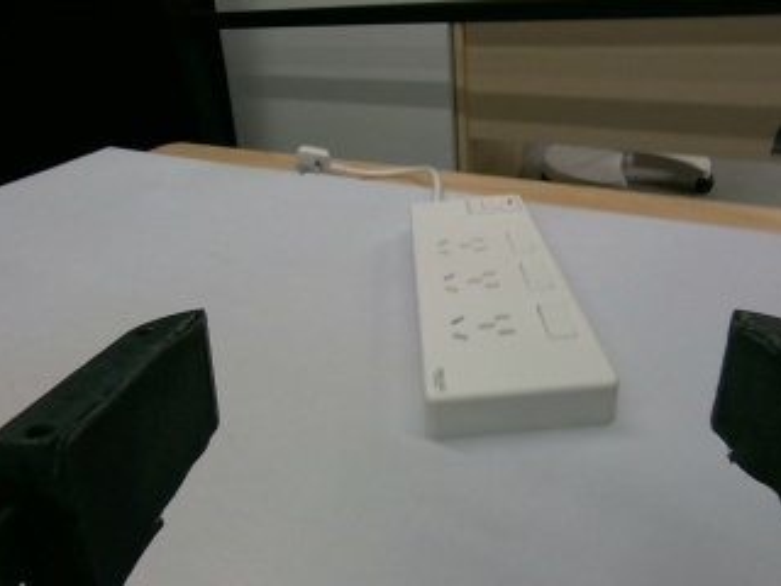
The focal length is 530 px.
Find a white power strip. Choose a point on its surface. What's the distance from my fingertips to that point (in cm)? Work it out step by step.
Where the fingertips would meet: at (455, 323), depth ≈ 11.2 cm
White power strip: at (516, 369), depth ≈ 24.2 cm
Ahead = object depth - fingertip depth = 24.2 - 11.2 = 13.0 cm
Right of the fingertips ≈ 3.8 cm
Down from the fingertips ≈ 2.9 cm
Distance = sqrt(ahead^2 + right^2 + down^2) = sqrt(13.0^2 + 3.8^2 + 2.9^2) = 13.9 cm
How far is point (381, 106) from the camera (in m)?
1.62
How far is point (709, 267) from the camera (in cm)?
34.4
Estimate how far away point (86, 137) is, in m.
1.25
